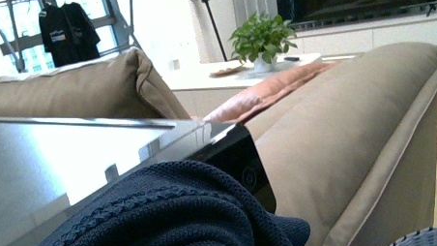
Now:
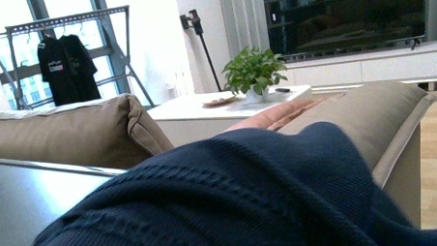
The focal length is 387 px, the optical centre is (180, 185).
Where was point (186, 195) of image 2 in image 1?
moved
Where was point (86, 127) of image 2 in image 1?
[92, 86]
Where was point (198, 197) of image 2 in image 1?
moved
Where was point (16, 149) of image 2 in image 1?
[20, 112]
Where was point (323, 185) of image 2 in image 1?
moved
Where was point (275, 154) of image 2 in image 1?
moved
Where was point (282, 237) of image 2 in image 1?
moved
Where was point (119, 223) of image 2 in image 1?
moved
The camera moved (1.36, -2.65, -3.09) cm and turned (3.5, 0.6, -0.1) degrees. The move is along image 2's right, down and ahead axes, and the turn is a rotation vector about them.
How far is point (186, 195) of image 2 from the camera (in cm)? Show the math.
Match in image 1: it moved, so can't triangulate
Depth by eye ≈ 8.6 cm
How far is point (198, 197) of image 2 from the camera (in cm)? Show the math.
Match in image 1: it moved, so can't triangulate
Depth by eye ≈ 8.6 cm
